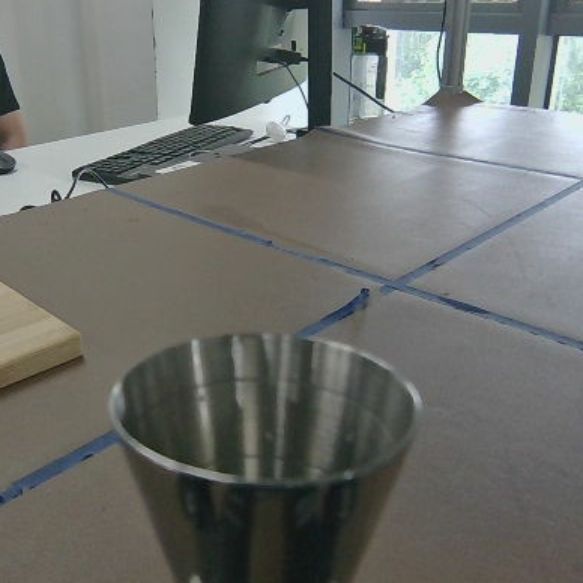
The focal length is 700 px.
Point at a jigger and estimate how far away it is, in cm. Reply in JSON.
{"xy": [268, 441], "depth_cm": 18.0}
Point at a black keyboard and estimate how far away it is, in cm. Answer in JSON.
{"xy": [137, 163], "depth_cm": 127.7}
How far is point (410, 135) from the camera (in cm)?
105.9
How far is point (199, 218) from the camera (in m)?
0.728
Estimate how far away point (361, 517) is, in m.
0.145
